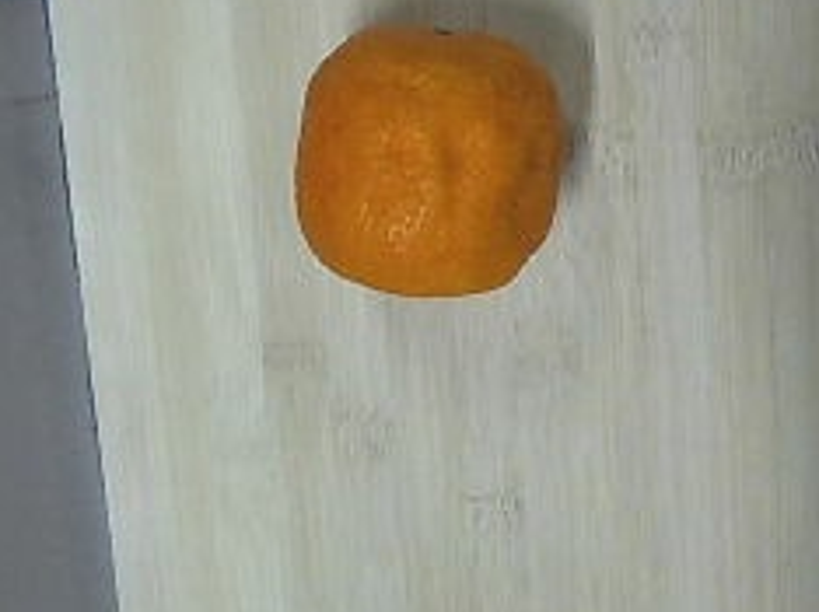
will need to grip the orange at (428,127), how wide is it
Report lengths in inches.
About 2.7 inches.
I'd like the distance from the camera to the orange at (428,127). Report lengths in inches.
About 16.2 inches.
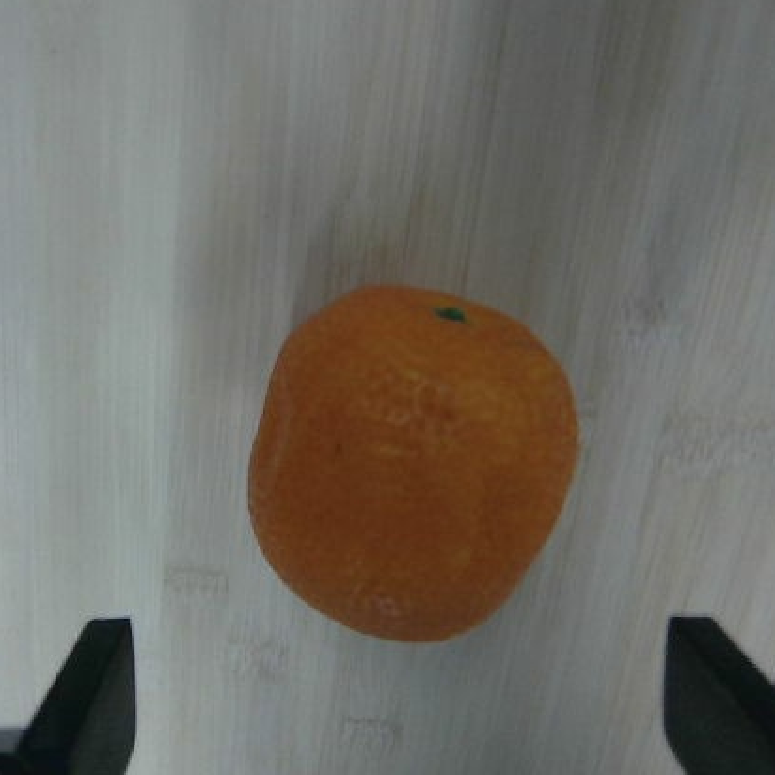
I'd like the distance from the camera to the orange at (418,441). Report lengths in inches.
About 6.3 inches.
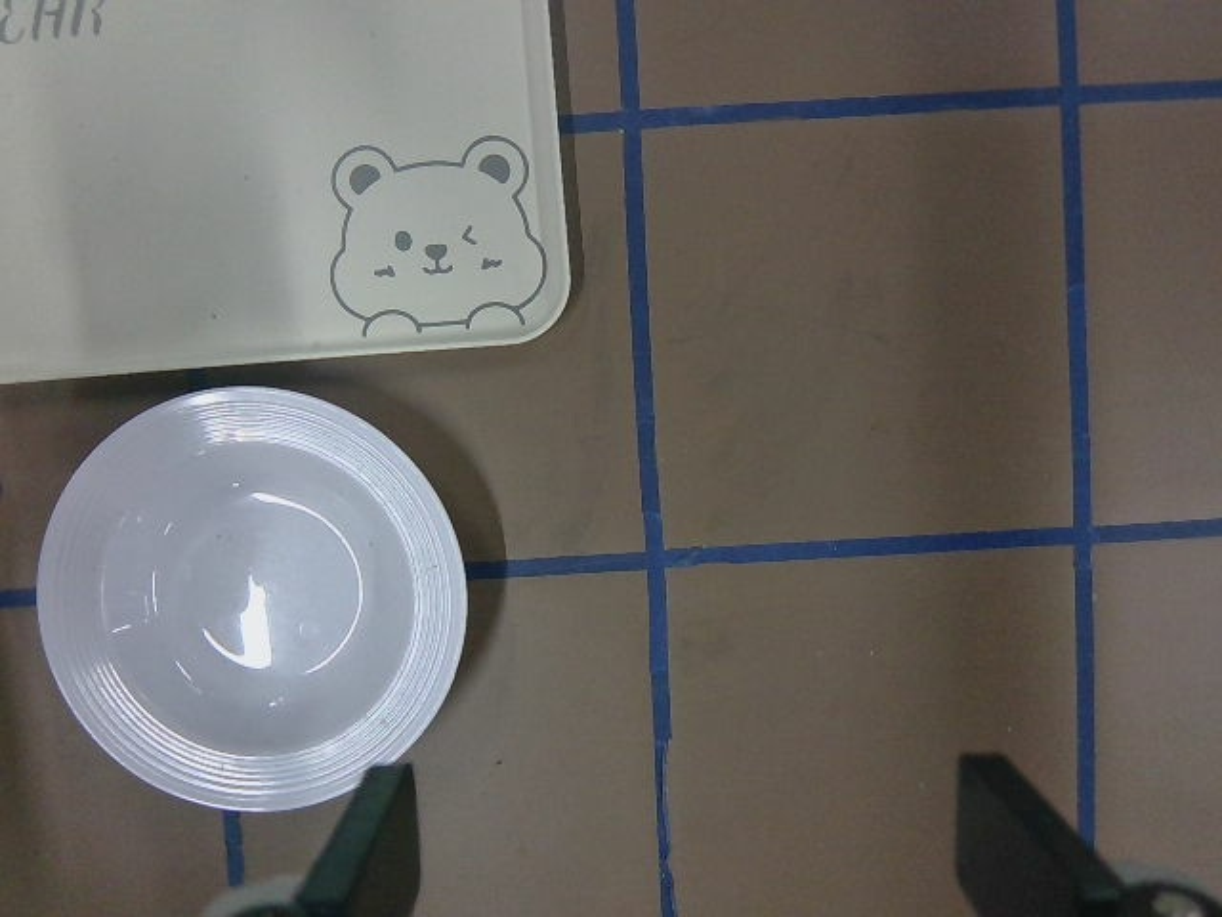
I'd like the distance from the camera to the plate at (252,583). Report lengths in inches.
About 19.0 inches.
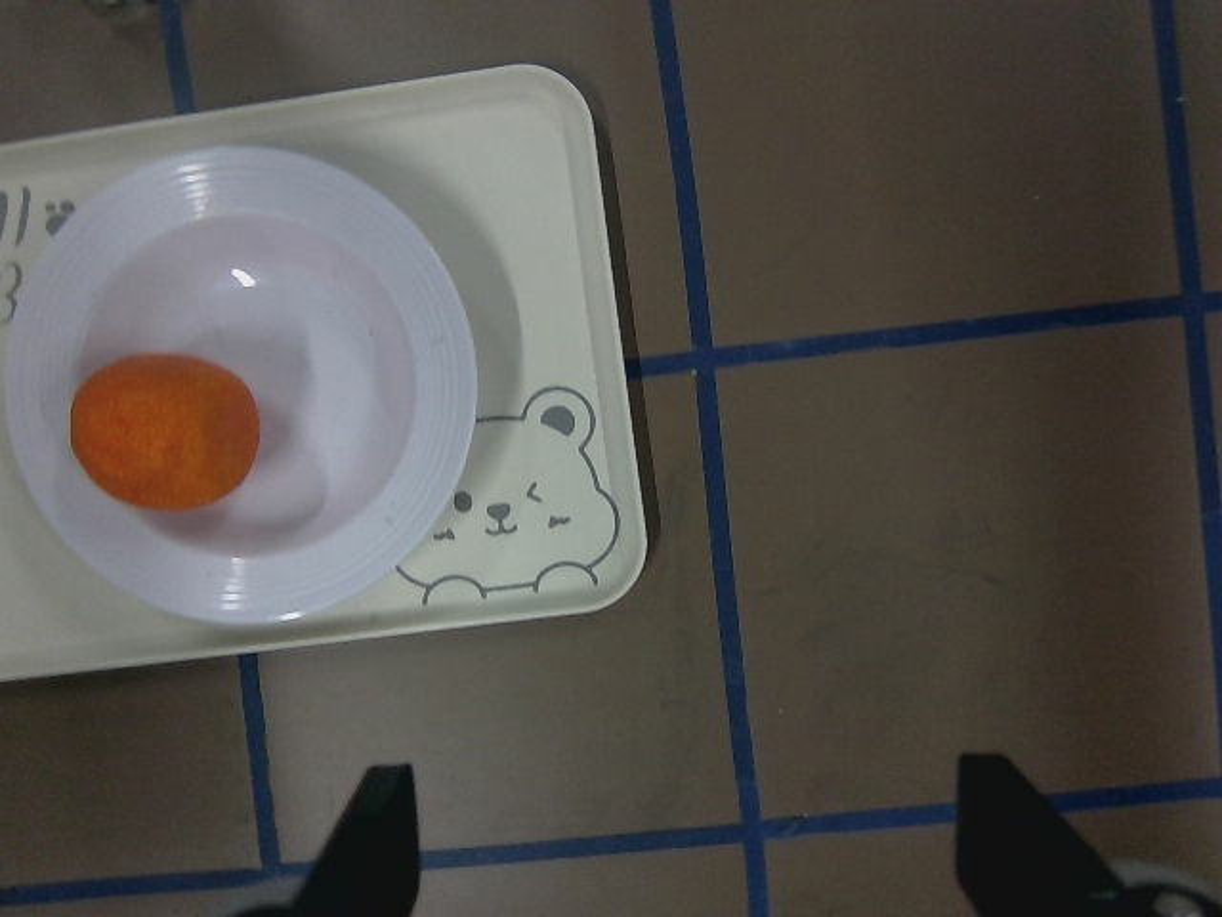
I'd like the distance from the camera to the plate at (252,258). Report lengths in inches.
About 17.1 inches.
